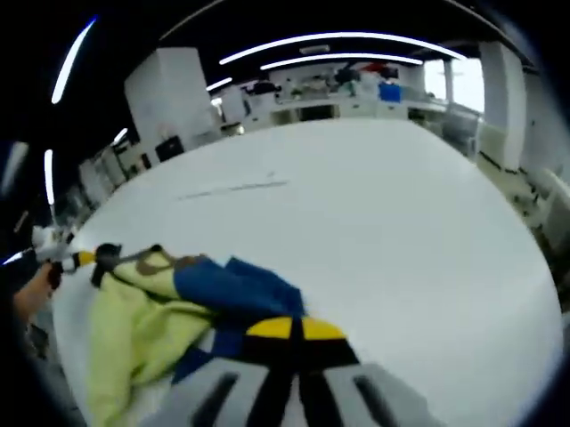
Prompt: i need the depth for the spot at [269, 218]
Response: The spot at [269, 218] sits about 25.0 centimeters away.

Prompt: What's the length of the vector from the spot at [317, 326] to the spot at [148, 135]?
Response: roughly 343.5 centimeters

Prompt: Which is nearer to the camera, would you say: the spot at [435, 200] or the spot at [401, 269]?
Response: the spot at [401, 269]

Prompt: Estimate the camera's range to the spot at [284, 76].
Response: The depth is 460.6 centimeters.

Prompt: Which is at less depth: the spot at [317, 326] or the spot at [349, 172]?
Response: The spot at [317, 326] is nearer.

